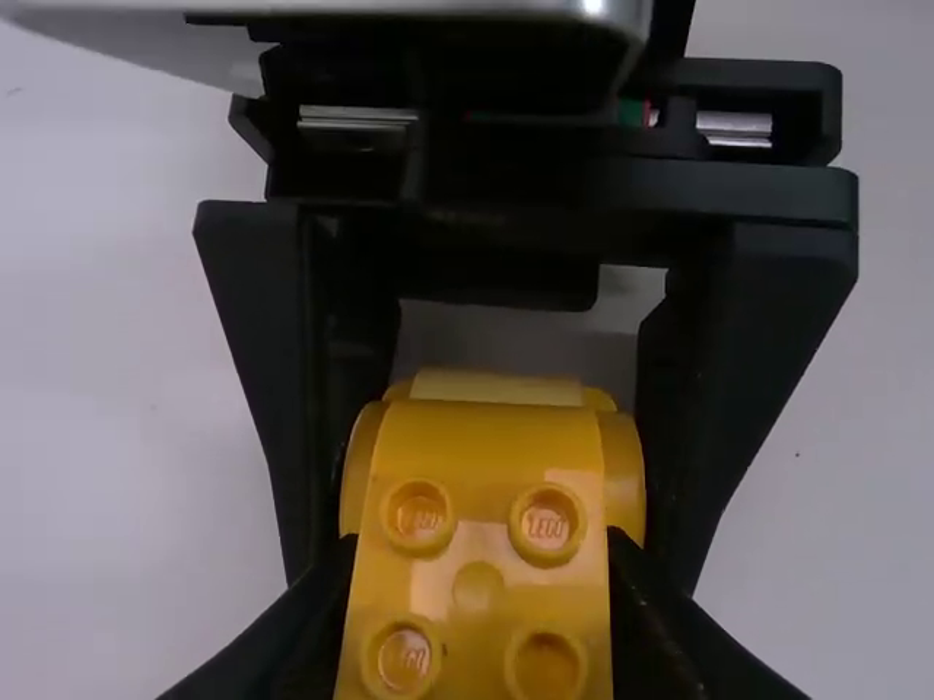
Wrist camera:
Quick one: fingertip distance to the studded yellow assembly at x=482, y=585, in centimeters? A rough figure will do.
Approximately 2 cm
